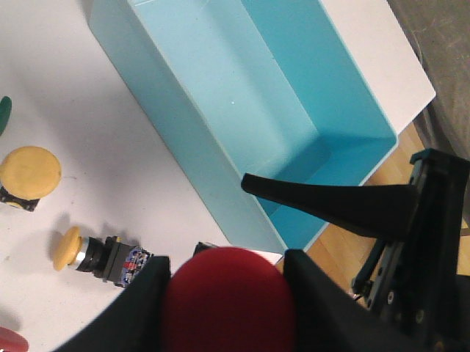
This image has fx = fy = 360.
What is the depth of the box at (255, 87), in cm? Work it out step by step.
Actual size: about 24.6 cm
Edge pixels: (167, 145), (337, 35)
Size in pixels = sqrt((337 - 167)^2 + (145 - 35)^2) = 202 px
Depth = focal length * actual size / size in pixels = 360 * 24.6 / 202 = 43.8 cm
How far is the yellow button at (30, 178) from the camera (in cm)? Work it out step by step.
Actual size: about 3.8 cm
Edge pixels: (30, 146), (30, 199)
Size in pixels = 199 - 146 = 53 px
Depth = focal length * actual size / size in pixels = 360 * 3.8 / 53 = 25.8 cm
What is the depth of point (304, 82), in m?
0.502
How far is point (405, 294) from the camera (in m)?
0.160
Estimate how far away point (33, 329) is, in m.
0.304
